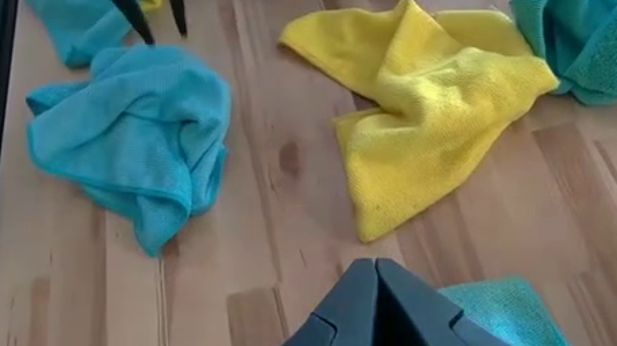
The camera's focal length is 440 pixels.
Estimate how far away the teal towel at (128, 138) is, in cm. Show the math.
Physical size ~ 14.3 cm
Edges: (86, 193), (194, 56)
Size in the image = sqrt((194 - 86)**2 + (193 - 56)**2) = 174 px
Distance = focal length * physical size / size in the image = 440 * 14.3 / 174 = 36.2 cm
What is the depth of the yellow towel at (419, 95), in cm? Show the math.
Physical size ~ 16.8 cm
Edges: (336, 129), (531, 50)
Size in the image = sqrt((531 - 336)**2 + (129 - 50)**2) = 210 px
Distance = focal length * physical size / size in the image = 440 * 16.8 / 210 = 35.2 cm
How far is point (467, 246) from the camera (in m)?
0.325
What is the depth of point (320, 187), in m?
0.354
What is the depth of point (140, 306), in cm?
32.3
